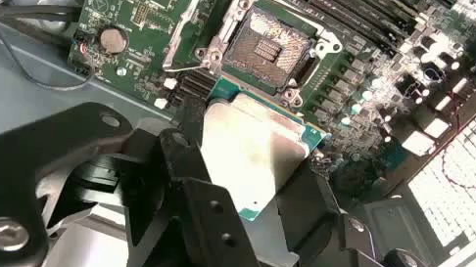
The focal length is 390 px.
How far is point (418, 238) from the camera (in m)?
0.30
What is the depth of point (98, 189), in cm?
10.9
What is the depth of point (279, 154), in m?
0.15
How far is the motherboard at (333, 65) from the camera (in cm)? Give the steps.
Physical span ~ 32.8 cm
Edge pixels: (73, 65), (475, 65)
Apparent span = 475 - 73 = 402 px
Depth = focal length * physical span / apparent span = 390 * 32.8 / 402 = 31.8 cm
